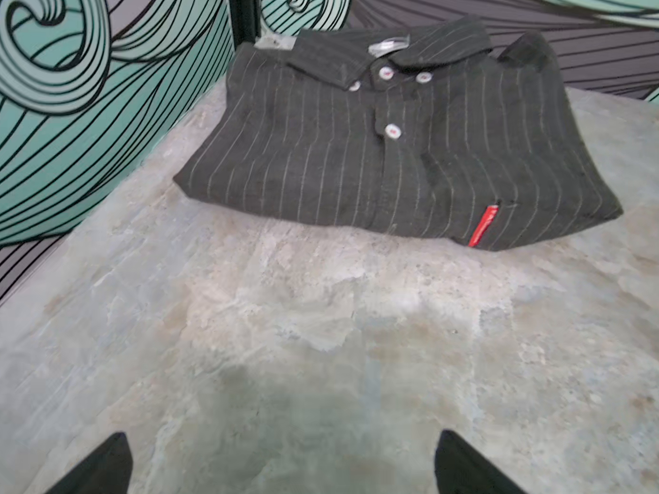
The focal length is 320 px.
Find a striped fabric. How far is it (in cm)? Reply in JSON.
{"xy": [430, 136], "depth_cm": 23.2}
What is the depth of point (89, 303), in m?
0.20
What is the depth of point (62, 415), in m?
0.16
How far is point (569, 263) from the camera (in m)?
0.21
